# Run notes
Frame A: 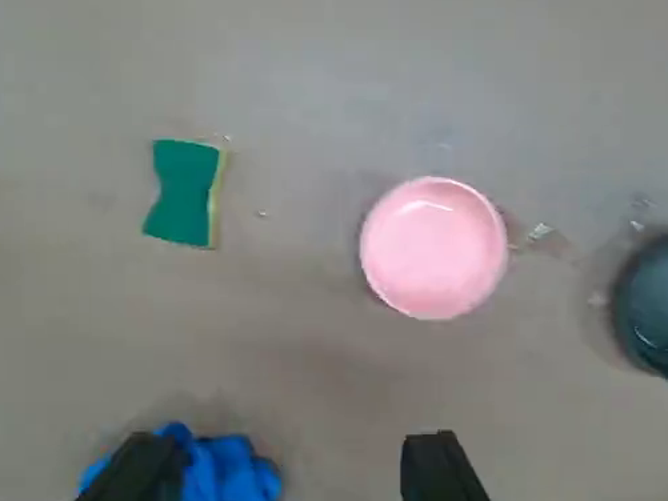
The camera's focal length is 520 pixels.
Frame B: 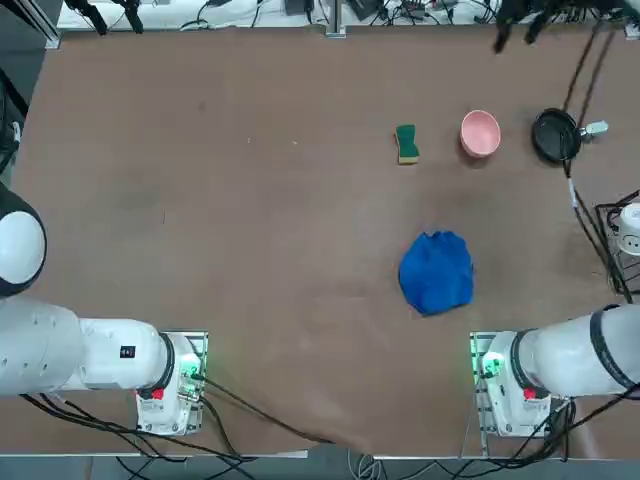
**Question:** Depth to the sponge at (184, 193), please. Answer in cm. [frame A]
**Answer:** Approximately 52.7 centimeters.

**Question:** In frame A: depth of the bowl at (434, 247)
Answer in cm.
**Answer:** Approximately 52.7 centimeters.

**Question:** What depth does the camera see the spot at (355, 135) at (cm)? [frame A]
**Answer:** Approximately 53.2 centimeters.

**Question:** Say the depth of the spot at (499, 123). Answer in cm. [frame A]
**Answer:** Approximately 52.8 centimeters.

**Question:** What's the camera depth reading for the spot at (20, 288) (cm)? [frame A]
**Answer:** Approximately 56.3 centimeters.

